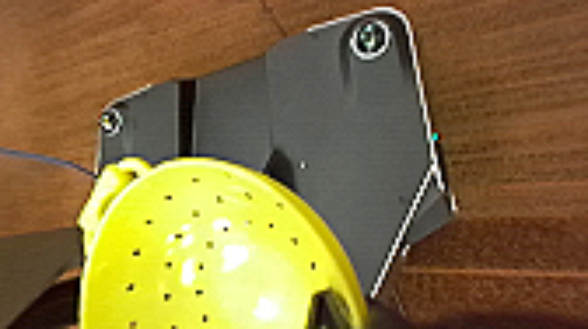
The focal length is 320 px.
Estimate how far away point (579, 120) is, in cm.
53.0
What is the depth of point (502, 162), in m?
0.556
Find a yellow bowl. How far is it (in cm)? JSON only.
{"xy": [211, 257], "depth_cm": 15.6}
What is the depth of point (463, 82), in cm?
53.8
